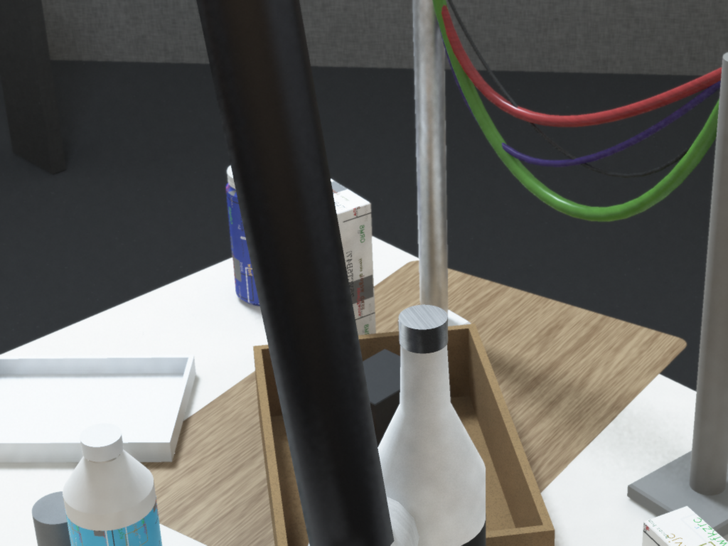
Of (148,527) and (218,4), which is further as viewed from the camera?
(148,527)

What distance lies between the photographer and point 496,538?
42.76 inches

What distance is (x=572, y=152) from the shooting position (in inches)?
147.14

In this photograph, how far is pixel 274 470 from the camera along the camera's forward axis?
116.7 centimetres

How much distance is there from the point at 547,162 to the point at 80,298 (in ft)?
6.790

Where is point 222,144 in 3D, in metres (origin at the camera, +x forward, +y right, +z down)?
(3.866, -0.363, -0.330)

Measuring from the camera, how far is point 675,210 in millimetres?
3432

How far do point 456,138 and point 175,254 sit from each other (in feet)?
2.884

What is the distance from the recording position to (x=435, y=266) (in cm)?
143.4

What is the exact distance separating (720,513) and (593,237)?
7.103 feet

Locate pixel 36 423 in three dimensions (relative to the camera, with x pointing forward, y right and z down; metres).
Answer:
(1.367, -0.298, 0.137)

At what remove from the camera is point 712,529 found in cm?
114.5

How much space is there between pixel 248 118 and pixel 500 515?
22.20 inches

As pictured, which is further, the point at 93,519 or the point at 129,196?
the point at 129,196

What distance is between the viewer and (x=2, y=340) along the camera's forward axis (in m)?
3.036

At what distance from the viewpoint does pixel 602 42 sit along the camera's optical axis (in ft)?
13.645

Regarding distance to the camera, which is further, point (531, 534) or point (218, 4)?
point (531, 534)
